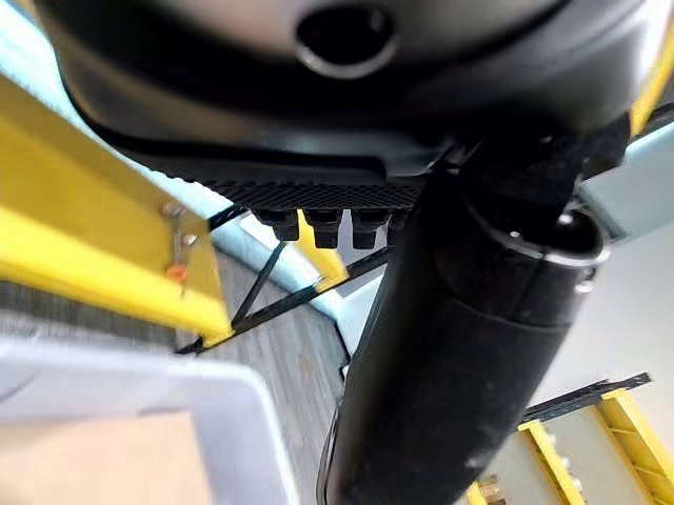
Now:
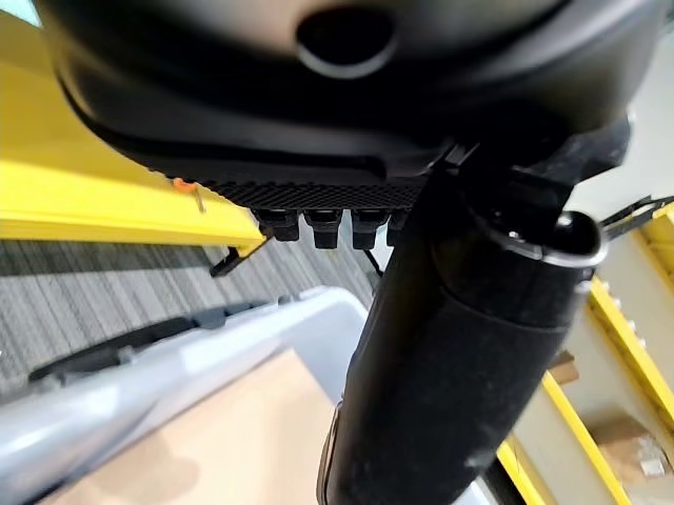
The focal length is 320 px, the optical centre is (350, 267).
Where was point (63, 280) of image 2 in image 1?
[38, 325]
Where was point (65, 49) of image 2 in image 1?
on the gripper
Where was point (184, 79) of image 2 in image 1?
on the gripper
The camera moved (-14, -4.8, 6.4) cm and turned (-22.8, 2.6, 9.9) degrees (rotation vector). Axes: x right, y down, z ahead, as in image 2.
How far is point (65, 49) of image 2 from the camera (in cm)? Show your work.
Same point in image 1: it moves with the camera, so can't triangulate
Depth ≈ 4.7 cm
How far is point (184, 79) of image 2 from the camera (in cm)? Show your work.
Same point in image 1: it moves with the camera, so can't triangulate
Depth ≈ 5.0 cm
